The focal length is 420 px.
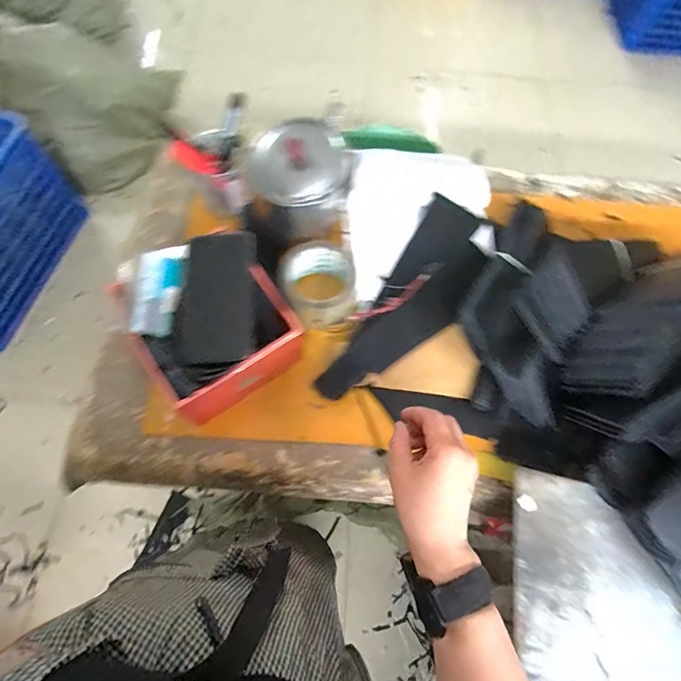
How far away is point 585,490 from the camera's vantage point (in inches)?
17.04

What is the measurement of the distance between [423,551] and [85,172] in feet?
5.444

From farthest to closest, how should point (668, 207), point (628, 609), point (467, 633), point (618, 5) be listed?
point (618, 5) → point (668, 207) → point (628, 609) → point (467, 633)

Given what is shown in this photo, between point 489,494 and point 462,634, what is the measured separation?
0.220 meters

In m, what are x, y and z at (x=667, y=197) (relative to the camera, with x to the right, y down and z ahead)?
(0.514, -0.224, 0.657)

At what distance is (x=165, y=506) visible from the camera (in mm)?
1116

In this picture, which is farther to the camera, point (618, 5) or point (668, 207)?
point (618, 5)

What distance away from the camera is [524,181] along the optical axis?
673mm

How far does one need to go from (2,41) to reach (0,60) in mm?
70

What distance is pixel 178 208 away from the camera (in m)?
0.606

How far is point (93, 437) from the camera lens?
0.499 metres

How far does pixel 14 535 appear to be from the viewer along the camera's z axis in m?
1.100

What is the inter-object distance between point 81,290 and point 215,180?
1066 mm

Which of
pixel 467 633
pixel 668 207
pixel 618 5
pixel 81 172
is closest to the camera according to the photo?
pixel 467 633

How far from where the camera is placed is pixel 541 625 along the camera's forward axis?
0.393 m

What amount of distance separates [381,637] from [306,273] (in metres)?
0.947

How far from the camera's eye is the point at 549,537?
418 mm

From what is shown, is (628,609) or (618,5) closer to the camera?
(628,609)

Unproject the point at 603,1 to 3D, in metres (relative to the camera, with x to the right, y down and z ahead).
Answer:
(1.225, -1.583, 1.952)

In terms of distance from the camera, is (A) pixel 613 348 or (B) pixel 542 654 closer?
(B) pixel 542 654

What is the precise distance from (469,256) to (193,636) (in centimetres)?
53.8

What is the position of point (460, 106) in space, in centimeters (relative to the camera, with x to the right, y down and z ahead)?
(53.6, -104.3, 186.7)

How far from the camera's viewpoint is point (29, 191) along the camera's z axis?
121.8cm
